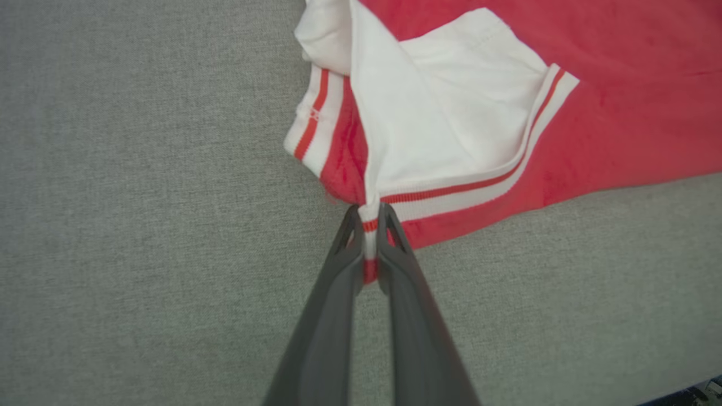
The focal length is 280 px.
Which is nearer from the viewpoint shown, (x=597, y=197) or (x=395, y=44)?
(x=395, y=44)

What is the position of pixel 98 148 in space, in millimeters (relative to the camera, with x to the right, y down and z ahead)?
(-138, -24, 140)

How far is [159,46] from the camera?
0.493ft

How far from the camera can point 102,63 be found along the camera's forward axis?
14.8 cm

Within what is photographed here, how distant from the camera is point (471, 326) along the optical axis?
0.460 ft

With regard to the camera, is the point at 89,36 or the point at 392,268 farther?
the point at 89,36

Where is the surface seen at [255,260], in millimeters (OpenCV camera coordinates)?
(-52, 34, 137)

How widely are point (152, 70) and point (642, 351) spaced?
1.036 feet

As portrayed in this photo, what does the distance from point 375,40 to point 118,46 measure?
14.8 cm

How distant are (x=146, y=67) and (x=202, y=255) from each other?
109 millimetres

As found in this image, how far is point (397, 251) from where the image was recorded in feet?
0.269

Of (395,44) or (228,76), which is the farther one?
(228,76)

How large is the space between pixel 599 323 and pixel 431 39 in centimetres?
18.0

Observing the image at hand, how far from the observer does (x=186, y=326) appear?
13.2 centimetres

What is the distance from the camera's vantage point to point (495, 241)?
14.3 cm

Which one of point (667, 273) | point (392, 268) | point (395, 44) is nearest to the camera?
point (392, 268)

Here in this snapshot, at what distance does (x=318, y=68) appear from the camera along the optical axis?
0.140 meters

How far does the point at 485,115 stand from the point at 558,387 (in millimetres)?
150

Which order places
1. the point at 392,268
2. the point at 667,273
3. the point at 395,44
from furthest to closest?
the point at 667,273
the point at 395,44
the point at 392,268

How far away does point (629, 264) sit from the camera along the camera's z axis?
0.146m

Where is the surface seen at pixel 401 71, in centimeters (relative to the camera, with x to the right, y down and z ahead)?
(1.9, -5.5, 12.5)

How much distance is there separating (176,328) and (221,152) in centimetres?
9.0

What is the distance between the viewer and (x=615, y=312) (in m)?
0.144
